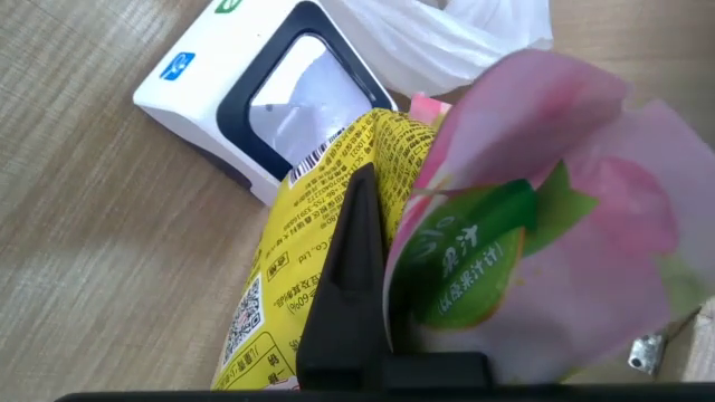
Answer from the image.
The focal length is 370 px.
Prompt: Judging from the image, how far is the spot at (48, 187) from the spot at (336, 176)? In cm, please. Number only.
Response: 12.3

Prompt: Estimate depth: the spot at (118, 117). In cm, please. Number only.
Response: 16.4

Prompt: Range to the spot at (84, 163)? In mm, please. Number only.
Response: 158

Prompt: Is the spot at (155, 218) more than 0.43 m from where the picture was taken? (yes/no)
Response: No

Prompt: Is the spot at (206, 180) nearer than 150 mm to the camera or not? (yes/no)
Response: No

